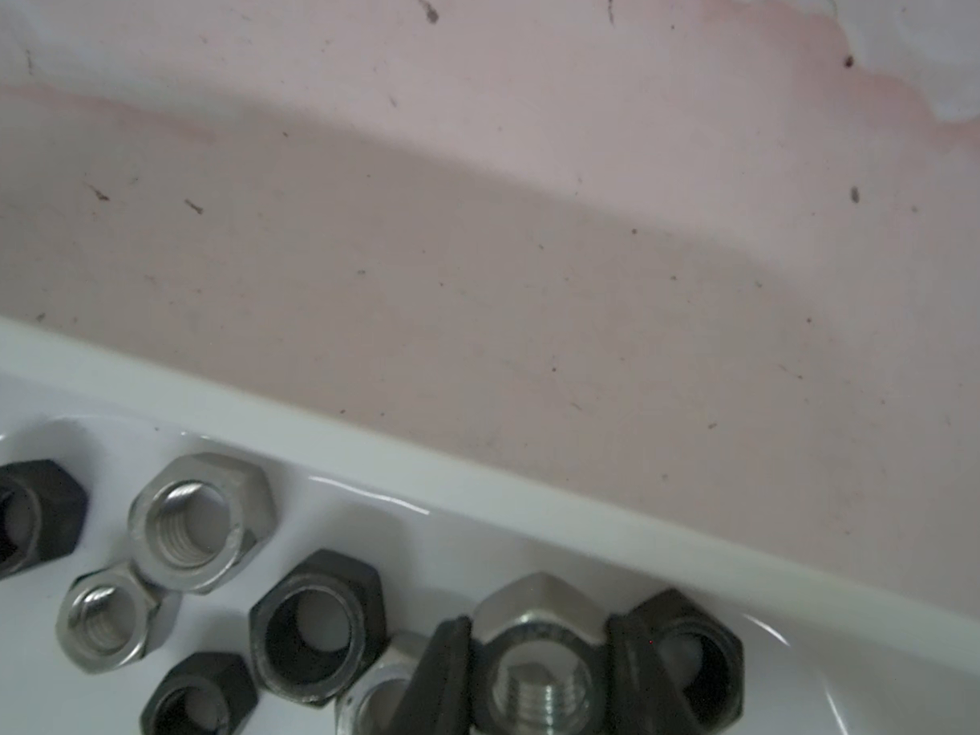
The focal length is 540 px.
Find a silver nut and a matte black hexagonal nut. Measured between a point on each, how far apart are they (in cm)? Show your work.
Silver nut: at (200, 516), depth ≈ 11.7 cm
Matte black hexagonal nut: at (14, 513), depth ≈ 11.4 cm
Offset in the image plane ≈ 3.7 cm
Depth offset = 11.7 - 11.4 = 0.3 cm
Straight-line distance = √(offset in the image plane² + depth offset²) = √(3.7² + 0.3²) = 3.7 cm
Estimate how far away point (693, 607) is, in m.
0.113
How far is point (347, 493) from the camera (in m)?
0.123
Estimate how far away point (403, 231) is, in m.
0.135
